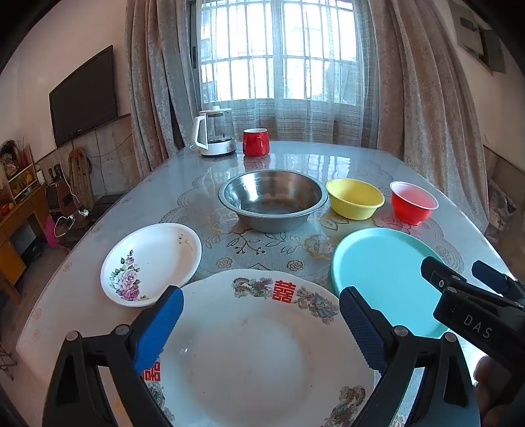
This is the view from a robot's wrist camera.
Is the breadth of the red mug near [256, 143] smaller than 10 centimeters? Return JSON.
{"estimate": true}
